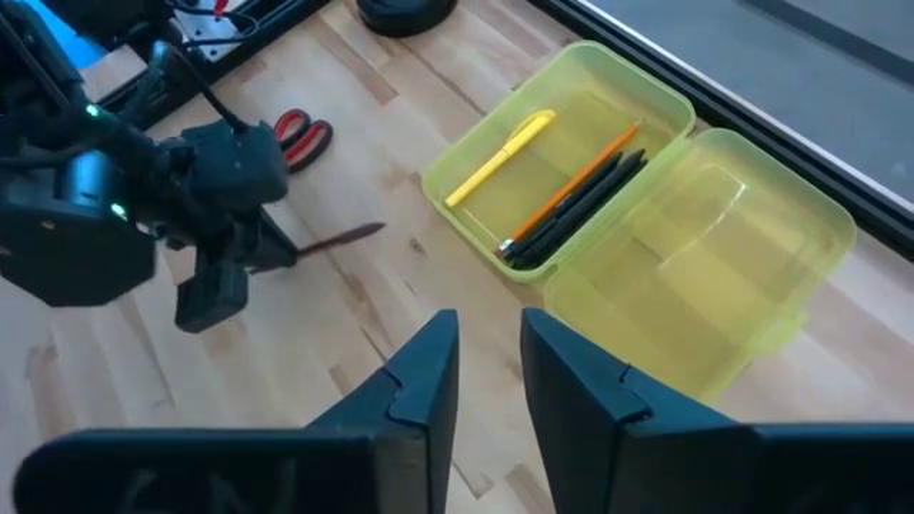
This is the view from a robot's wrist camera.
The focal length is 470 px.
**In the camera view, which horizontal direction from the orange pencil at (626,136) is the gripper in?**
left

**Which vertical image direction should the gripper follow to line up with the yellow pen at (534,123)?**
up

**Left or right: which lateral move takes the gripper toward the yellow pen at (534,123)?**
right

